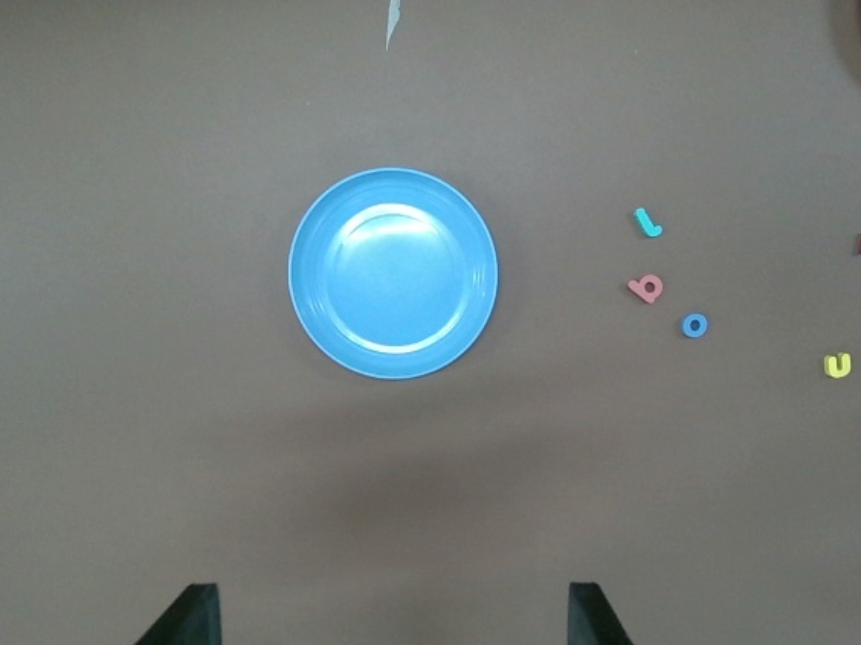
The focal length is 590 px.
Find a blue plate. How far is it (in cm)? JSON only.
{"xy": [393, 255], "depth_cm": 57.4}
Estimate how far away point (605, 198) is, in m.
0.58
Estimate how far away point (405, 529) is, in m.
0.63
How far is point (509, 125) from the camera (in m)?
0.56
